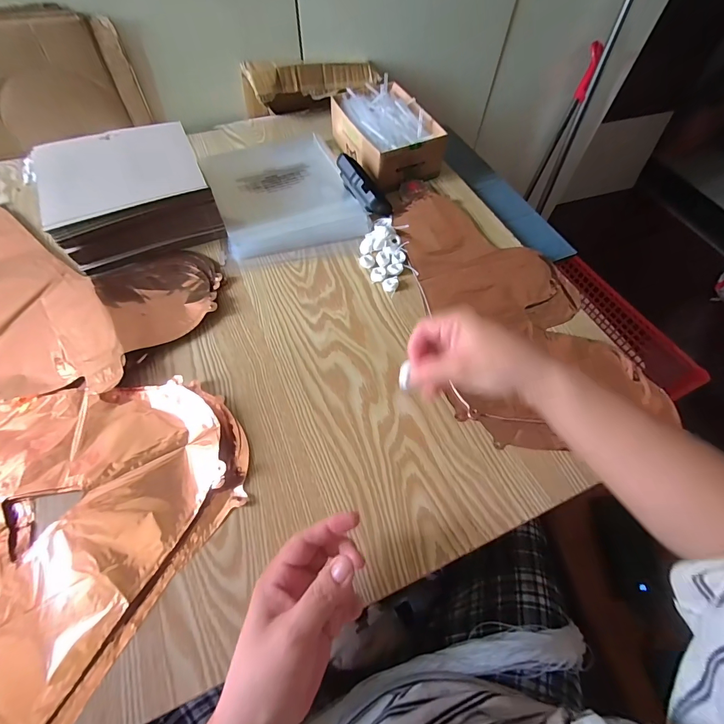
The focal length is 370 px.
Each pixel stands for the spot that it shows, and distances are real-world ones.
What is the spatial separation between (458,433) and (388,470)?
0.284 feet

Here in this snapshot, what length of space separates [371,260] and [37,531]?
471 millimetres

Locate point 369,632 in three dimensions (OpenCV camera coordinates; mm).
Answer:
(10, 405, 556)

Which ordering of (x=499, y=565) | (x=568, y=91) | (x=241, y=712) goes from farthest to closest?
(x=568, y=91) > (x=499, y=565) > (x=241, y=712)

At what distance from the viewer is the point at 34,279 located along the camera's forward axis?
48.5 centimetres

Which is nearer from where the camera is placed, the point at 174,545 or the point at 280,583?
the point at 280,583

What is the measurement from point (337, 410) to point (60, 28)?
690 millimetres

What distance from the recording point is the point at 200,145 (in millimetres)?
664

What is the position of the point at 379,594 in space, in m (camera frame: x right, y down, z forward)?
(0.015, 0.203, 0.323)

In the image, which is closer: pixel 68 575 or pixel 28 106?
pixel 68 575

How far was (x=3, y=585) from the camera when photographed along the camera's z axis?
1.051 ft

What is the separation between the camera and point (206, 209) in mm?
502

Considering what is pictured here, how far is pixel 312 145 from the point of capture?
63.9 cm

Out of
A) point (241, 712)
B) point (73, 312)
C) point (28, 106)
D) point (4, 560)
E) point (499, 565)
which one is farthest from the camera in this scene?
point (28, 106)

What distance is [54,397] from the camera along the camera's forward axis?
40.3 cm

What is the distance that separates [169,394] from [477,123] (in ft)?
3.230

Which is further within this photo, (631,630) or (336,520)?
(631,630)

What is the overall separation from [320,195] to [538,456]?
0.485 m

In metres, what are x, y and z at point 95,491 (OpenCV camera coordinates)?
(-0.258, 0.125, 0.357)

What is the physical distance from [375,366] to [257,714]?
30.9cm

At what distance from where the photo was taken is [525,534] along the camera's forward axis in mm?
565

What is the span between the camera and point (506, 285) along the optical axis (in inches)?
19.14

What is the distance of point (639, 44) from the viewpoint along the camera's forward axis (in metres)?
1.007
